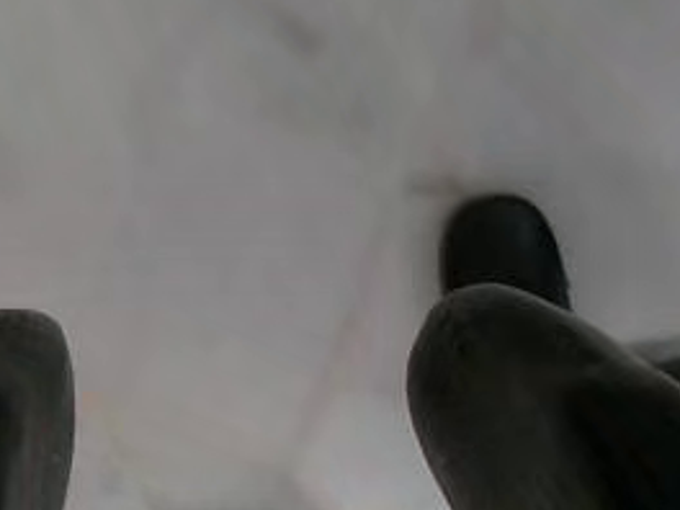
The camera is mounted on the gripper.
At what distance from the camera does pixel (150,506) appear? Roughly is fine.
Around 27 inches.

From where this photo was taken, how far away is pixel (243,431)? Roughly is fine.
Around 27 inches.

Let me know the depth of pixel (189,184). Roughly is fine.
Around 27 inches.

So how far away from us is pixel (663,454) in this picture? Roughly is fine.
Around 3 inches.

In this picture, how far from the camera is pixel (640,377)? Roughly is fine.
Around 3 inches.

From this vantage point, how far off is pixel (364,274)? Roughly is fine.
Around 27 inches.

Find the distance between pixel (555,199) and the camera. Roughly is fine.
Around 27 inches.

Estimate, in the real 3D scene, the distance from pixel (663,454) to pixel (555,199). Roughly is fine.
Around 24 inches.

